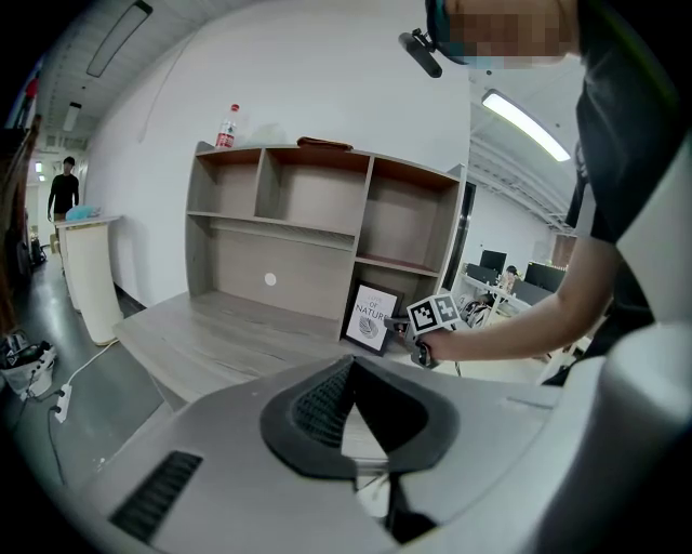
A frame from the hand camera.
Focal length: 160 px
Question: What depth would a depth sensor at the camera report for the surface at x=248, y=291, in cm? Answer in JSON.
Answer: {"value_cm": 63.4}

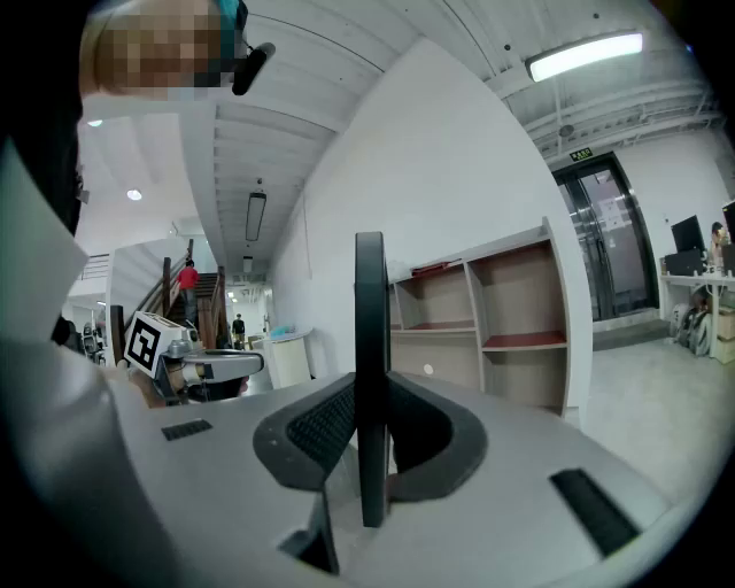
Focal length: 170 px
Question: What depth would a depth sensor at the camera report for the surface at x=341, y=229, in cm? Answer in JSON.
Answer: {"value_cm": 131.3}

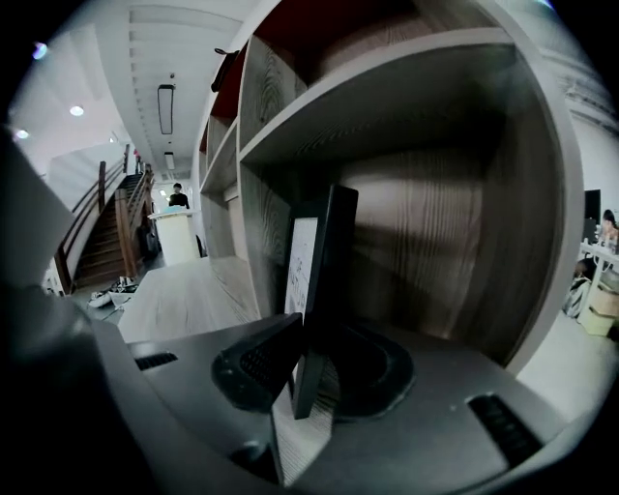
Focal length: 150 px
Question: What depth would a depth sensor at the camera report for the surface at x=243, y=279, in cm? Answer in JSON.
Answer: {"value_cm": 43.2}

